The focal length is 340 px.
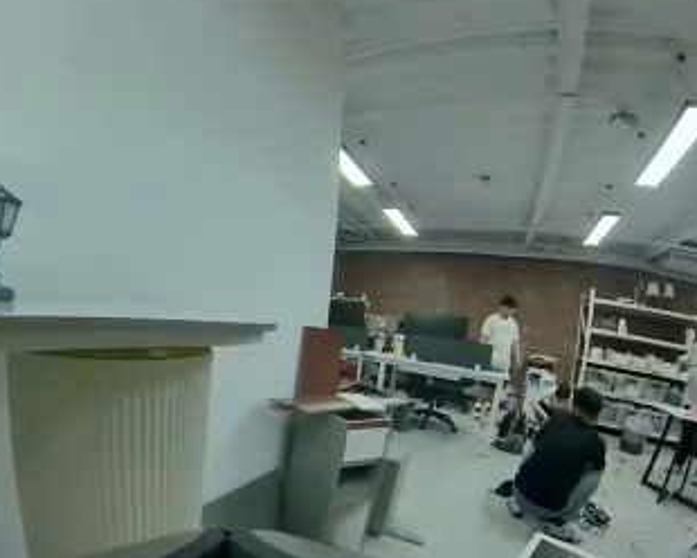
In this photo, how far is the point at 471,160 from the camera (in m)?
3.783

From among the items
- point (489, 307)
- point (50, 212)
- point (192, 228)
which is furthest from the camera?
point (489, 307)

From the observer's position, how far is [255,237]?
115.6 centimetres

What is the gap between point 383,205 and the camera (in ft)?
15.942

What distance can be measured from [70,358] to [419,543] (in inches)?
70.54

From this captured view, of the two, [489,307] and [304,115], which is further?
[489,307]

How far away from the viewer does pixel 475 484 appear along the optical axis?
2236mm

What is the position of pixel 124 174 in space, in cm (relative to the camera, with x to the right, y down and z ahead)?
(-49.2, -27.1, 68.3)

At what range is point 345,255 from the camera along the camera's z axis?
5.621 m

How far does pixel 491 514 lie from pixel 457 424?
2.305m

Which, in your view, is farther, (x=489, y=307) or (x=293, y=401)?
(x=489, y=307)

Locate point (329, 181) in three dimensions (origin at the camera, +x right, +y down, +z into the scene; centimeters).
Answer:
(-8.1, -47.8, 171.5)

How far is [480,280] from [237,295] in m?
5.104

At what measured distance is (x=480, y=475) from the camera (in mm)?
2440

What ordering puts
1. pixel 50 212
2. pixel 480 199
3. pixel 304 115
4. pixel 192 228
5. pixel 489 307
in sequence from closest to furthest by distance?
pixel 50 212 < pixel 192 228 < pixel 304 115 < pixel 480 199 < pixel 489 307

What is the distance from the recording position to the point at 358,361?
3897 millimetres

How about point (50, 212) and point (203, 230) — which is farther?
point (203, 230)

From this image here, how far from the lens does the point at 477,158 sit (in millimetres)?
3716

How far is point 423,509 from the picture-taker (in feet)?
5.817

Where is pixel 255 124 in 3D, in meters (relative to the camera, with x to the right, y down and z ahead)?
(-0.294, -0.548, 1.156)

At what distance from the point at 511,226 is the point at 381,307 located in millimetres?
2312

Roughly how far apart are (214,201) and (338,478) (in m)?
1.019

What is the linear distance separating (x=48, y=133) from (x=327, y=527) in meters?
1.492
